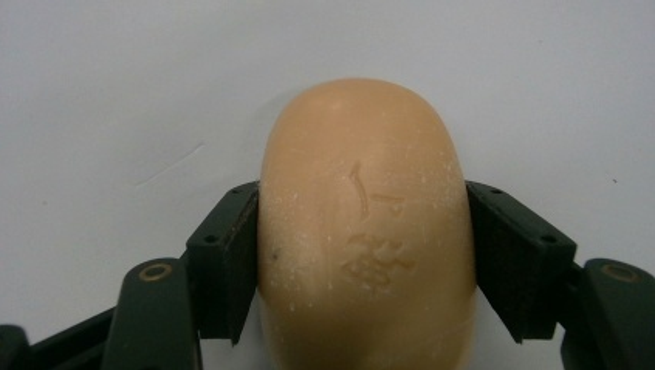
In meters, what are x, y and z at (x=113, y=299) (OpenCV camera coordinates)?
(-0.066, 0.035, 0.102)

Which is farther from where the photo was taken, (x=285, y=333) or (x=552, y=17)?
(x=552, y=17)

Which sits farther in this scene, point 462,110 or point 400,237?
point 462,110

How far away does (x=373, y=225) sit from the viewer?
0.071 meters

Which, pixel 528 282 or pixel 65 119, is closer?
pixel 528 282

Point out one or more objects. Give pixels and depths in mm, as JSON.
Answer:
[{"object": "soap", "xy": [367, 232], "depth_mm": 70}]

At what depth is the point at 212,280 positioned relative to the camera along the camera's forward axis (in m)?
0.066

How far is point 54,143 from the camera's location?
0.114 meters

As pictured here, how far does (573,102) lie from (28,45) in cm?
19.9

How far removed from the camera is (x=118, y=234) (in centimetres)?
10.7

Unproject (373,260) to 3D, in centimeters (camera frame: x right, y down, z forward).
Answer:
(1.0, 1.6, 6.9)

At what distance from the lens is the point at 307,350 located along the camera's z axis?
0.228 feet

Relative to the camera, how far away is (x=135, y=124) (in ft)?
0.380

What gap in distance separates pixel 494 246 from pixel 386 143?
0.035 meters

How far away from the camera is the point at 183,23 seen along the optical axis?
12.5 cm

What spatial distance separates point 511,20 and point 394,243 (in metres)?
0.109

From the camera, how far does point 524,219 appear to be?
2.90 inches
